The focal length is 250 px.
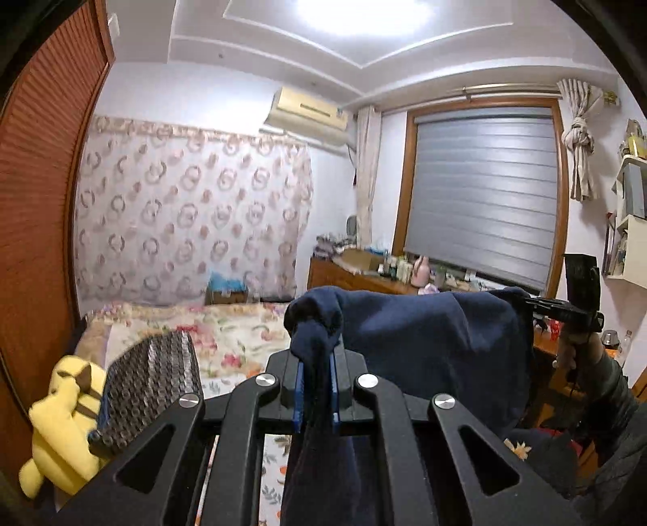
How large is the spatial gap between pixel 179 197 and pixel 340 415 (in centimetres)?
215.2

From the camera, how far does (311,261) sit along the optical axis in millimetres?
2566

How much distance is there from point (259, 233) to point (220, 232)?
14.22 inches

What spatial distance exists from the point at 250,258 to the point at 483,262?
1.960m

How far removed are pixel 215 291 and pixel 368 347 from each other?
2.018 metres

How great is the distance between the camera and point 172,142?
1588 mm

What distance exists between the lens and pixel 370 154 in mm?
2272

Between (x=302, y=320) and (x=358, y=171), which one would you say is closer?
(x=302, y=320)

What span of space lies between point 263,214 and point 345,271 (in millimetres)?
895

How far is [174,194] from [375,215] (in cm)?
186.4

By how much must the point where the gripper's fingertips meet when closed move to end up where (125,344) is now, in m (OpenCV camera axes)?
(-0.849, 0.278, 0.694)

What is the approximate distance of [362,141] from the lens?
229.1 centimetres

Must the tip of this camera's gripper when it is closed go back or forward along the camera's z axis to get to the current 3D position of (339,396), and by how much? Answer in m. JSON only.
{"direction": "back", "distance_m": 0.058}

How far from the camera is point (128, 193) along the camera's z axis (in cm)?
150.2

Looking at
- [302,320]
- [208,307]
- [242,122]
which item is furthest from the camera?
[242,122]

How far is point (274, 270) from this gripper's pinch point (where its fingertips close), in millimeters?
2263

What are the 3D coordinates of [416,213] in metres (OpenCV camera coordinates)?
(0.867, -0.526, 2.083)

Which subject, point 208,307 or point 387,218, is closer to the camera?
point 208,307

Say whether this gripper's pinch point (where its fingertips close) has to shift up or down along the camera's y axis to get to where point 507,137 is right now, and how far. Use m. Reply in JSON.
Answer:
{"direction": "up", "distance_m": 1.050}

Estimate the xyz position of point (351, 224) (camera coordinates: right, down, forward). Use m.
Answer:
(0.340, -0.504, 2.594)

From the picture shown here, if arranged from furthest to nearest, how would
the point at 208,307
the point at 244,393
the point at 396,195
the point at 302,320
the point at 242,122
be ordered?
the point at 396,195 → the point at 242,122 → the point at 208,307 → the point at 302,320 → the point at 244,393

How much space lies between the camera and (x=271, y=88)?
73.98 inches

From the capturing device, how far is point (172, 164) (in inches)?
64.86

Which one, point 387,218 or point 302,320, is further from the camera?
point 387,218

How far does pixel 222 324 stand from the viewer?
1288mm

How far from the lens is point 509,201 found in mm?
1369

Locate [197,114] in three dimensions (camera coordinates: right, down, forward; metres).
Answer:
(-1.025, -1.339, 1.626)
